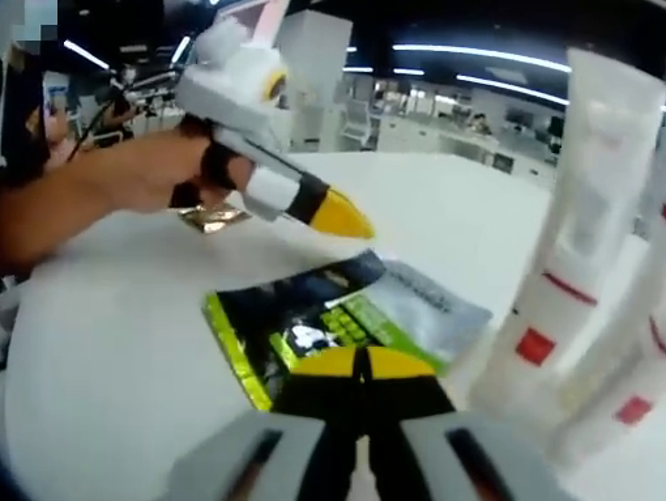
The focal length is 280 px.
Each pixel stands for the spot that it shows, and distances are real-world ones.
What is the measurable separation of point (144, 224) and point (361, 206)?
0.264m

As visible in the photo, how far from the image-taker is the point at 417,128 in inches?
96.31

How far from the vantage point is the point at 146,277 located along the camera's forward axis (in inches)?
6.91

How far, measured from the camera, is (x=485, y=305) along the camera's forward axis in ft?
0.652

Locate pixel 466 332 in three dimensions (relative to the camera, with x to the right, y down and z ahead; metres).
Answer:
(0.090, 0.059, 0.168)

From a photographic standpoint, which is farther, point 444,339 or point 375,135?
point 375,135

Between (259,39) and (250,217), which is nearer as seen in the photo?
(250,217)

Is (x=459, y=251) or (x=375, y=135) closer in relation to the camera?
(x=459, y=251)

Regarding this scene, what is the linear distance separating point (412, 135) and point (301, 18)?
297.1cm

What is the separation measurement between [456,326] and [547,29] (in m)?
4.136

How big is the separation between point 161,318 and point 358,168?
46.2 centimetres

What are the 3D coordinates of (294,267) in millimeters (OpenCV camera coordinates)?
(-31, 14, 217)

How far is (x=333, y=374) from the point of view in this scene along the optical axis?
0.306ft

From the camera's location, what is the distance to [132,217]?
0.246 meters

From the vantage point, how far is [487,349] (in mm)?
155

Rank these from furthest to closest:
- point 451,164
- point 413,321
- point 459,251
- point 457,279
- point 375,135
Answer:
point 375,135
point 451,164
point 459,251
point 457,279
point 413,321

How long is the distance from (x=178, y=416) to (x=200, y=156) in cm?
15.0

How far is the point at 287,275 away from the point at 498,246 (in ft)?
0.841

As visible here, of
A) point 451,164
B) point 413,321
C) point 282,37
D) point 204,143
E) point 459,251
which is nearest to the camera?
point 204,143

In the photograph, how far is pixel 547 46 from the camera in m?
2.085

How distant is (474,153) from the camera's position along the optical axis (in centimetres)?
237.7

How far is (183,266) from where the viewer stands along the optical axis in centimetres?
19.6

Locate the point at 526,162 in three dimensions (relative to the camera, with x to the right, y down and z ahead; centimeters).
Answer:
(160.5, -71.0, 178.6)
